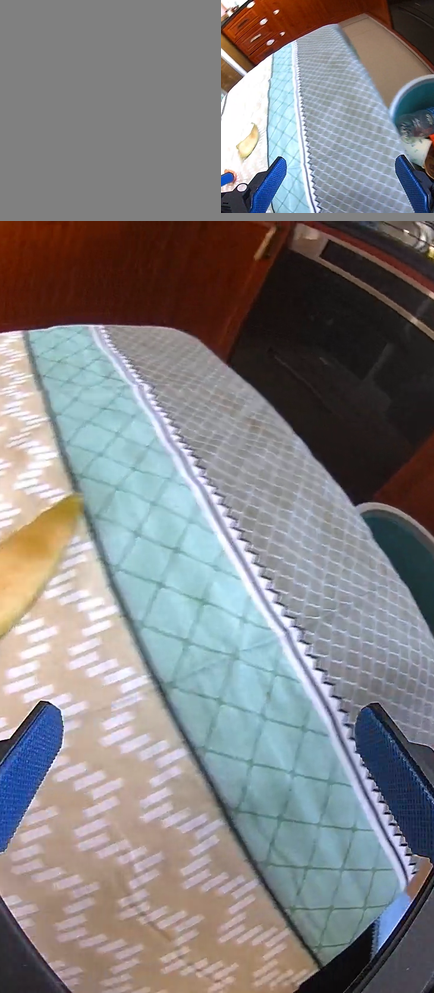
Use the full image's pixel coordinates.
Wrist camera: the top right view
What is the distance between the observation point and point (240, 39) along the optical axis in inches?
43.62

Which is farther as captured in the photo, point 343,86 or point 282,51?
point 282,51

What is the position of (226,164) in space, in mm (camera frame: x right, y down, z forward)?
(-287, 150, 304)

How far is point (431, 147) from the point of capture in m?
0.246

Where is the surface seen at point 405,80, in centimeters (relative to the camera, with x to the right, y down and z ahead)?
(45.8, -16.2, 74.6)

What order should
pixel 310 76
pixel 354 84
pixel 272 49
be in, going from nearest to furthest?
pixel 354 84, pixel 310 76, pixel 272 49

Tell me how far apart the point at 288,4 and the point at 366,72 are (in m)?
1.197

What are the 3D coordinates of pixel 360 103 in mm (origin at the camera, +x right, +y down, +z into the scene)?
(50, -5, 217)

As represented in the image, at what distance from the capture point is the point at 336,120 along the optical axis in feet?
0.731

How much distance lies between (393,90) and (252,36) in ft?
4.293

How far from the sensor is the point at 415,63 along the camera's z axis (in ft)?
2.502

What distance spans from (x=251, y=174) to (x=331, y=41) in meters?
0.363

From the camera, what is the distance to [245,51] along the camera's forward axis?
121.8cm

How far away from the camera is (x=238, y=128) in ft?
1.133

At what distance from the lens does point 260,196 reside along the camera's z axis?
0.065 metres

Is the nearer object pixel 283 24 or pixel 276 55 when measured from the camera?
pixel 276 55

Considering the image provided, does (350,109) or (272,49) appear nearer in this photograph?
(350,109)

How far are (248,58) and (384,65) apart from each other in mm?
1376

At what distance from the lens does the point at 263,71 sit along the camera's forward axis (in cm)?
42.8

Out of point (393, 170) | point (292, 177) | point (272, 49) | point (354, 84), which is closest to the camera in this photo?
point (393, 170)

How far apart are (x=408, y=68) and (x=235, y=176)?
97.8 cm

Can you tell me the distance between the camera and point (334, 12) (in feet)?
3.772

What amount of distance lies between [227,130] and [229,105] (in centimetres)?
12.0
